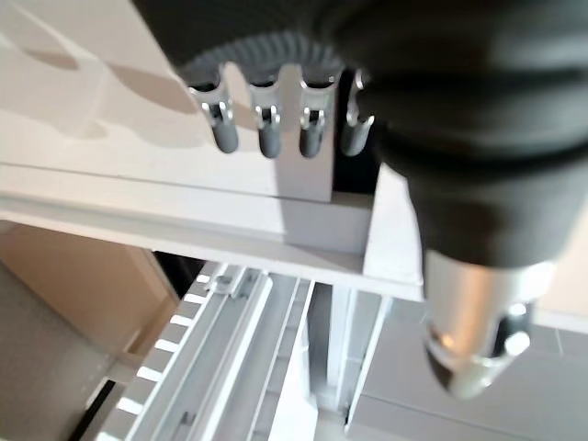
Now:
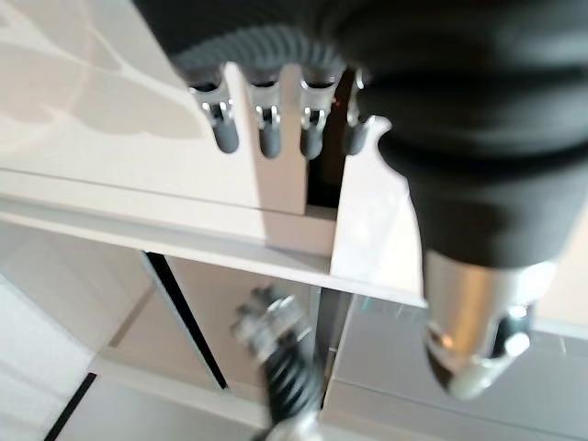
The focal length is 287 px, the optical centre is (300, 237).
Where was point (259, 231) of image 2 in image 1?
[278, 226]
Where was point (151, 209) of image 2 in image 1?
[158, 202]
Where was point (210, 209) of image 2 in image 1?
[223, 200]
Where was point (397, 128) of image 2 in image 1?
on the gripper
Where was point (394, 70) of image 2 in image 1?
on the gripper
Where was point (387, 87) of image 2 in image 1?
on the gripper
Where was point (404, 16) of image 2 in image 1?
on the gripper
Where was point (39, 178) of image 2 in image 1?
[44, 172]
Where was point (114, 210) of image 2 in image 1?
[120, 206]
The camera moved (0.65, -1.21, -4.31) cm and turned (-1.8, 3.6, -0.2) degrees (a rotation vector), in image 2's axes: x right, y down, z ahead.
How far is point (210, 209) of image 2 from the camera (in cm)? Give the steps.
In image 1: (223, 200)
Lens distortion: small
With the camera's turn undone = (223, 200) rotated by (1.8, -3.6, 0.2) degrees = (203, 190)
Parallax in y = 190 - 209 = -19 px
Pixels from centre = 190 - 237 = -47 px
Depth = (focal length * move down - pixels from centre * move ahead) / parallax = (287 * (-1.21) - (-47) * (-4.31)) / (-19) = (-347.27 - 202.57) / (-19) = -549.84 / (-19) = 28.9 cm
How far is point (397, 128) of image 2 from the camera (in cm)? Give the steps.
In image 1: it moves with the camera, so can't triangulate
Depth ~ 5.9 cm
